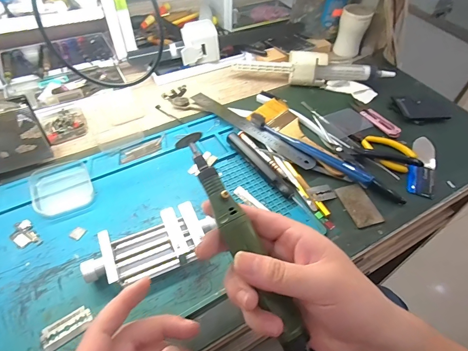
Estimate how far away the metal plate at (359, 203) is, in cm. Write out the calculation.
Opposite edges: (346, 185), (372, 225)
Actual size across the view ~ 6.0 cm
Size in pixels = sqrt((372 - 346)**2 + (225 - 185)**2) = 48 px
Focal length ~ 310 px
Depth = focal length * actual size / size in pixels = 310 * 6.0 / 48 = 38.8 cm
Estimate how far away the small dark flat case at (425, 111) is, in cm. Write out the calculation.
Opposite edges: (395, 108), (449, 111)
Actual size across the view ~ 9.0 cm
Size in pixels = sqrt((449 - 395)**2 + (111 - 108)**2) = 54 px
Depth = focal length * actual size / size in pixels = 310 * 9.0 / 54 = 51.7 cm
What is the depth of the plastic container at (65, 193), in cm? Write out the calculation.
Opposite edges: (30, 197), (92, 182)
Actual size across the view ~ 7.6 cm
Size in pixels = sqrt((92 - 30)**2 + (197 - 182)**2) = 64 px
Depth = focal length * actual size / size in pixels = 310 * 7.6 / 64 = 36.8 cm
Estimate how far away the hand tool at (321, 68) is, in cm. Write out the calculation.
Opposite edges: (235, 71), (393, 71)
Actual size across the view ~ 27.1 cm
Size in pixels = 393 - 235 = 158 px
Depth = focal length * actual size / size in pixels = 310 * 27.1 / 158 = 53.2 cm
